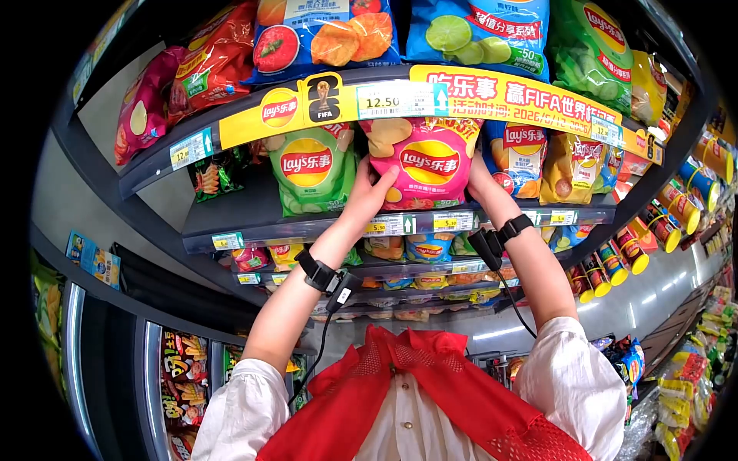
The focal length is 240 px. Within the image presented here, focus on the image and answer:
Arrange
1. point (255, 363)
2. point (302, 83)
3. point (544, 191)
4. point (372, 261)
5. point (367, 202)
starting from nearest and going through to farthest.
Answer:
point (302, 83) < point (255, 363) < point (367, 202) < point (544, 191) < point (372, 261)

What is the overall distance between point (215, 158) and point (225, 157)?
26 millimetres

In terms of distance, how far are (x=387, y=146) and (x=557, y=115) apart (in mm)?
228

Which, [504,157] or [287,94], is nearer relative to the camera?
[287,94]

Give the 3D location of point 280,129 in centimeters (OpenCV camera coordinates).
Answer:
(-12.1, -13.0, 21.6)

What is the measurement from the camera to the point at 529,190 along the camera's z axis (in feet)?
1.229

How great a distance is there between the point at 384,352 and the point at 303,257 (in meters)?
0.231

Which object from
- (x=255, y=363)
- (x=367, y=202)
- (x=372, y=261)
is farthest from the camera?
(x=372, y=261)

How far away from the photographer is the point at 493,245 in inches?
13.18

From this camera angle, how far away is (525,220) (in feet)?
1.063

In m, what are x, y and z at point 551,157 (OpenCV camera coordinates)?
(0.313, -0.176, 0.362)

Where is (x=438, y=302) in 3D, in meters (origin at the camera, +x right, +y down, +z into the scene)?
(0.234, 0.272, 1.123)

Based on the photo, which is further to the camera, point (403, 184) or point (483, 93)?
point (403, 184)

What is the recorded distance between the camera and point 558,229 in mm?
615

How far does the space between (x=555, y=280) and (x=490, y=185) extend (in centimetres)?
17.7

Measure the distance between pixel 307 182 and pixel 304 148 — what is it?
0.179 feet

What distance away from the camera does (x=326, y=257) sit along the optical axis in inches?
12.37

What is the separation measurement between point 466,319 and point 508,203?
1246mm

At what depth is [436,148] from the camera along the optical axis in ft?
0.889

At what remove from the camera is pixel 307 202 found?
364 mm

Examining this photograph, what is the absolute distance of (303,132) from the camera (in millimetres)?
288

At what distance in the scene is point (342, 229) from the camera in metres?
0.317

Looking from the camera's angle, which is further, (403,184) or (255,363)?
(403,184)
